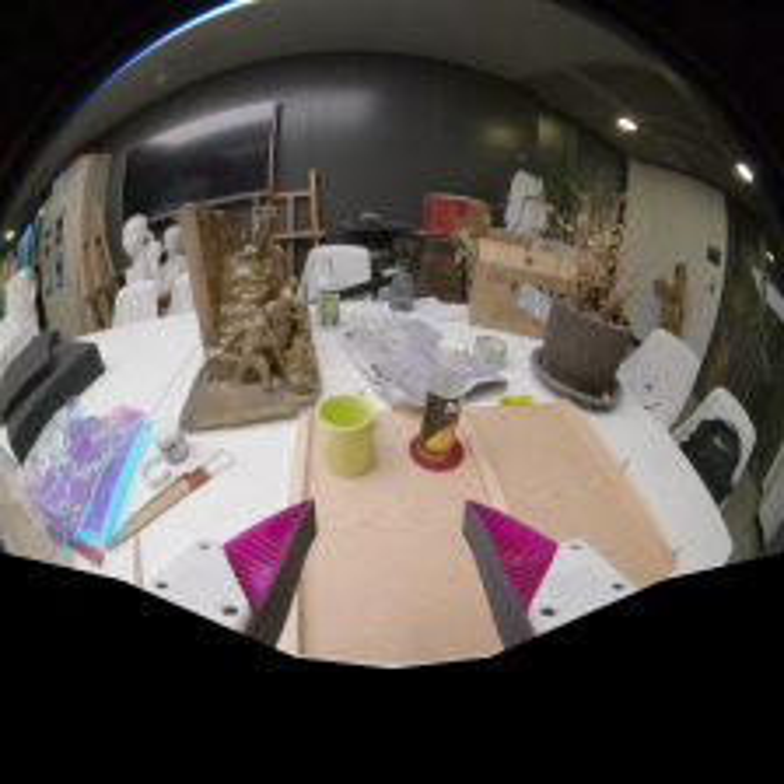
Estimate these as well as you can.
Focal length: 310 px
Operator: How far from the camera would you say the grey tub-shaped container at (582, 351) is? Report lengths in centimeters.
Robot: about 56.5 cm
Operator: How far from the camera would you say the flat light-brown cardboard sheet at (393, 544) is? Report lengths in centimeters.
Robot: about 34.3 cm
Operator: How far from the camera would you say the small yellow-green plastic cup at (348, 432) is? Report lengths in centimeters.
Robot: about 37.4 cm
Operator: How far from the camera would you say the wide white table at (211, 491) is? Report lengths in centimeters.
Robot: about 37.5 cm
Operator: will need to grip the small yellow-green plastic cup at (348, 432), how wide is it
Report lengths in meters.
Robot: about 0.068 m
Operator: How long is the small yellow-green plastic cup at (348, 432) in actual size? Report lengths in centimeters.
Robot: about 11.4 cm
